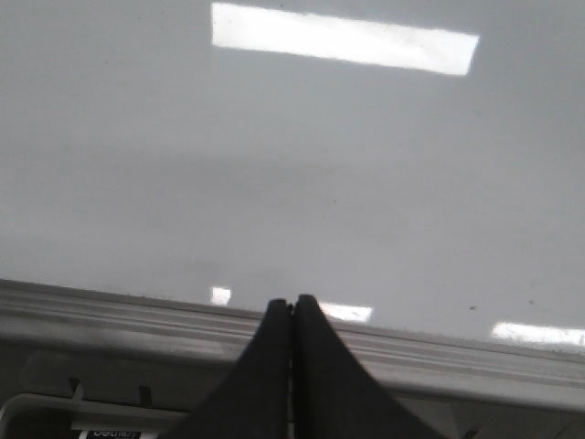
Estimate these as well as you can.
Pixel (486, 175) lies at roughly 7.5 in from the camera.
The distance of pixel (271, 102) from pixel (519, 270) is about 4.9 in.
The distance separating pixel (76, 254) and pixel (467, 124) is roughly 6.4 in.
